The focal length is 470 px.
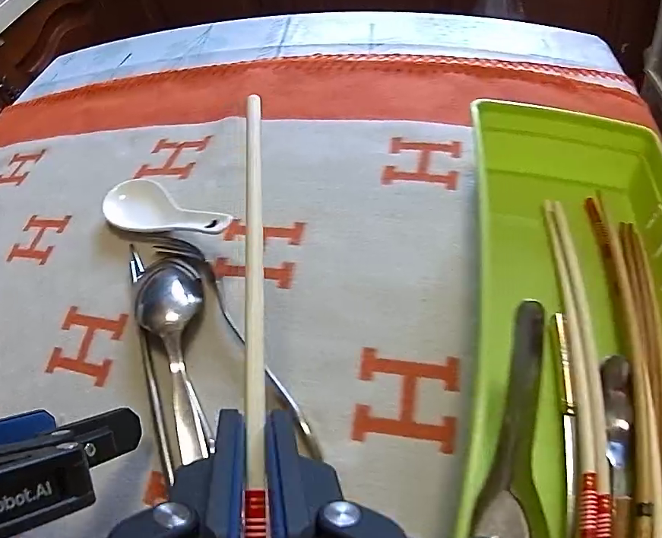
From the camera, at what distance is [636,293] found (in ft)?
0.673

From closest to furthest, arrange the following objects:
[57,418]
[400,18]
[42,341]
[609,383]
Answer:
1. [609,383]
2. [57,418]
3. [42,341]
4. [400,18]

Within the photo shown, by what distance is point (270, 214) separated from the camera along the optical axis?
26.9cm

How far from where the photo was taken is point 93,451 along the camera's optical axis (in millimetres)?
145

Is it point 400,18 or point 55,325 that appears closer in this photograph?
point 55,325

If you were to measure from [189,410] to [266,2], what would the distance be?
84.0 cm

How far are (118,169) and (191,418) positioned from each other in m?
0.211

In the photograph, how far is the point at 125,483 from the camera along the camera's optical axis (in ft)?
0.601

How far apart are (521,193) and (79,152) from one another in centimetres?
33.8

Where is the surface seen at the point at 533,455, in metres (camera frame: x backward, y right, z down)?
(-0.174, 0.090, 0.076)

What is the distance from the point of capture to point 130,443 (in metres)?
0.173

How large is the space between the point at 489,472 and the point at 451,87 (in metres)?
0.271

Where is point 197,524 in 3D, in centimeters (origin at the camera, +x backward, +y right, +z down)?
(-7.2, -2.3, 4.6)

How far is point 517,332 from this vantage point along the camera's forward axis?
161 millimetres

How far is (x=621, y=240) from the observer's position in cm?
23.0

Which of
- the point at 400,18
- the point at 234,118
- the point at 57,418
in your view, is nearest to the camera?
the point at 57,418

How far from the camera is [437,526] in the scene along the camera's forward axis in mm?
164

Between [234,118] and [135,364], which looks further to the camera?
[234,118]

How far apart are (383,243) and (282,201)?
0.068 m

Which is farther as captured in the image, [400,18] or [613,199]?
[400,18]

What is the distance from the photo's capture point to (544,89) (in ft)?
1.051

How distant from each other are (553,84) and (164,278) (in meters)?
0.325

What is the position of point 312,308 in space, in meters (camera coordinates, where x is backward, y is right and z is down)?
(-0.230, -0.009, 0.020)
